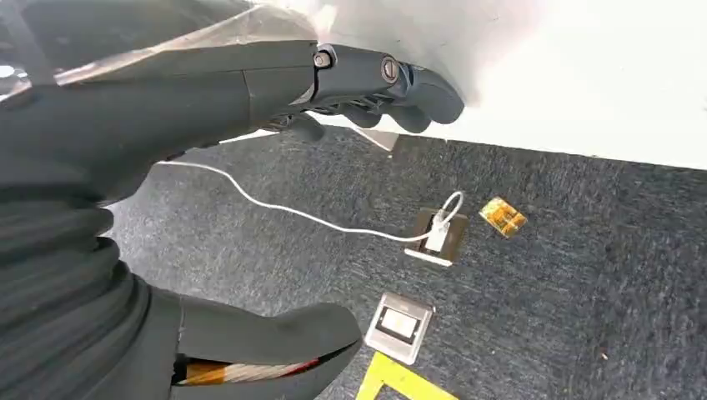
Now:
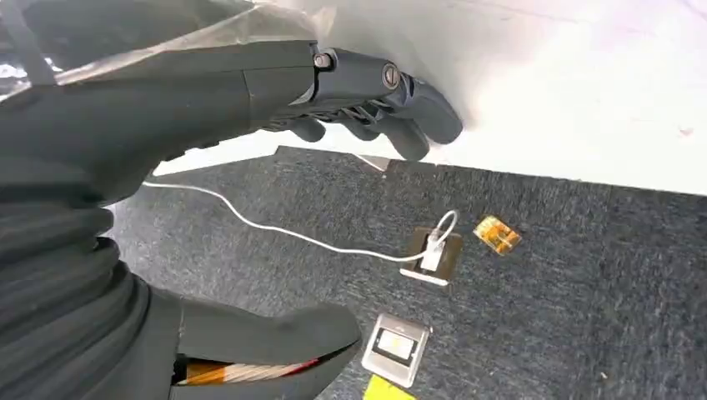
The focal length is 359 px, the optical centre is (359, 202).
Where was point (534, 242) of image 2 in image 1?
[540, 224]
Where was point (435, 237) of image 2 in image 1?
[440, 218]
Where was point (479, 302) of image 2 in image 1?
[483, 282]
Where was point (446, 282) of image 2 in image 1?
[450, 263]
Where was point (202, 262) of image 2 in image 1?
[208, 240]
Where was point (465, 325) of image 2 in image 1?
[468, 305]
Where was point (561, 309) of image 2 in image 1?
[565, 291]
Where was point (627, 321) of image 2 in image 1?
[631, 304]
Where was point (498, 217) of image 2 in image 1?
[504, 199]
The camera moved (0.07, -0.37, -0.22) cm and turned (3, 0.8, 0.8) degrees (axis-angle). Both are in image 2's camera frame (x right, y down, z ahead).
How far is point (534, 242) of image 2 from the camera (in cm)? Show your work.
Same point in image 1: (540, 224)
Lens distortion: small
Without the rotation = (540, 224) rotated by (-3, -0.8, -0.8) degrees = (535, 240)
Disparity in y = 240 - 242 = -2 px, too small to triangulate
Estimated depth ~ 68.6 cm
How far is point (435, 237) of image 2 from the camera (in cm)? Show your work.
Same point in image 1: (440, 218)
Lens distortion: small
Without the rotation = (440, 218) rotated by (-3, -0.8, -0.8) degrees = (435, 236)
Disparity in y = 236 - 237 = -1 px, too small to triangulate
Estimated depth ~ 77.6 cm
